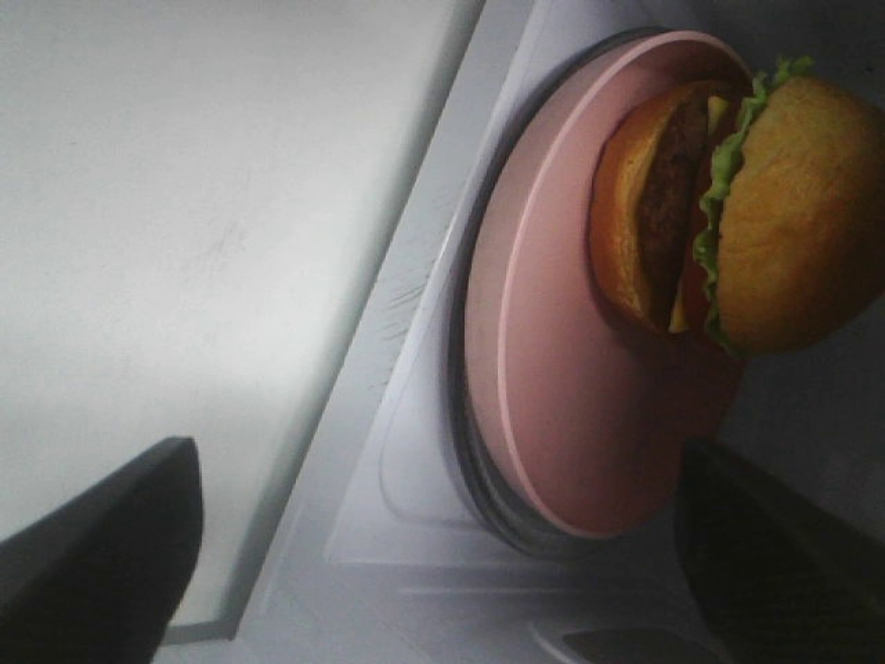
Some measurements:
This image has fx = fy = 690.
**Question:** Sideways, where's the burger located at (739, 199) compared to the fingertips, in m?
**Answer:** right 0.099 m

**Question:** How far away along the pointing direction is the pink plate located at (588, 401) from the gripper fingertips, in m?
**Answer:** approximately 0.163 m

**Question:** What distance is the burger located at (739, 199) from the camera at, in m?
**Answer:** approximately 0.226 m

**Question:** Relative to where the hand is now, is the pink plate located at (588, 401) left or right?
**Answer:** right

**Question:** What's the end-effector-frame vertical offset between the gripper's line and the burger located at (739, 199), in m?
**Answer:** up 0.024 m

